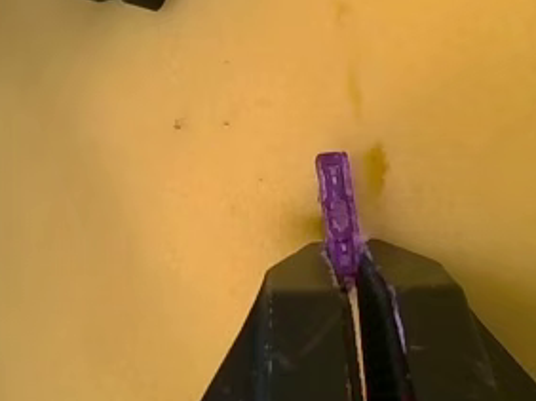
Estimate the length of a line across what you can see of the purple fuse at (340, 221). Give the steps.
Actual size ≈ 1.8 cm
Opposite edges: (332, 153), (349, 287)
Size in pixels = √((349 - 332)² + (287 - 153)²) = 135 px
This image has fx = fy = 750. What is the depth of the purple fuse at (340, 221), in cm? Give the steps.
Depth = focal length · actual size / size in pixels = 750 · 1.8 / 135 = 10.0 cm
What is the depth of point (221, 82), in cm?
12.9
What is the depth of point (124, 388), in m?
0.14
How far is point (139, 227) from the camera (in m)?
0.14
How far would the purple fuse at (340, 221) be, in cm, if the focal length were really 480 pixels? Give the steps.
Depth = focal length · actual size / size in pixels = 480 · 1.8 / 135 = 6.4 cm
